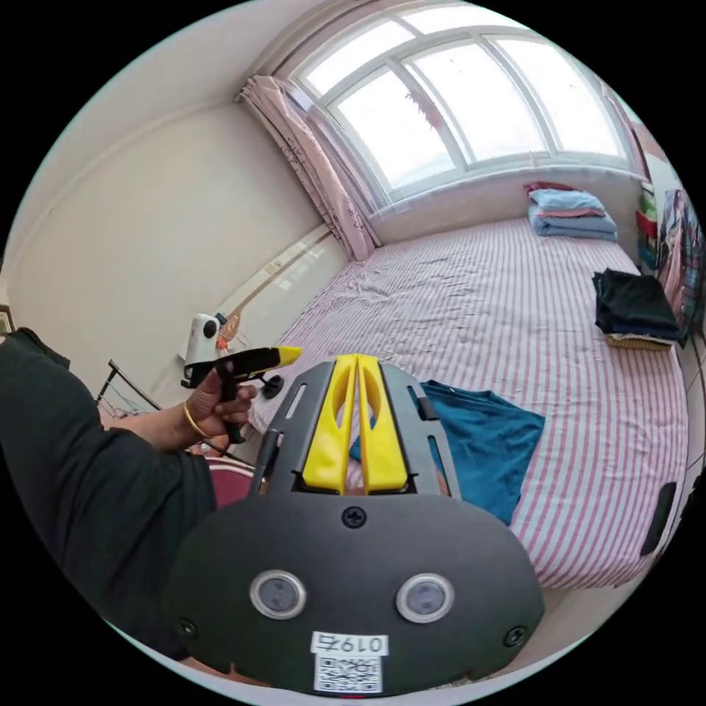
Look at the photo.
measured depth of the spot at pixel [362, 302] (cm): 158
camera-to-spot at pixel [365, 218] distance (cm): 209
greater camera distance (the spot at pixel [279, 382], the spot at pixel [271, 252]): spot at pixel [271, 252]
camera depth of the spot at pixel [460, 240] (cm): 146
nearest pick (the spot at pixel [457, 269], the spot at pixel [362, 259]): spot at pixel [457, 269]
dist the spot at pixel [365, 218] to the spot at pixel [457, 269] (cm): 148
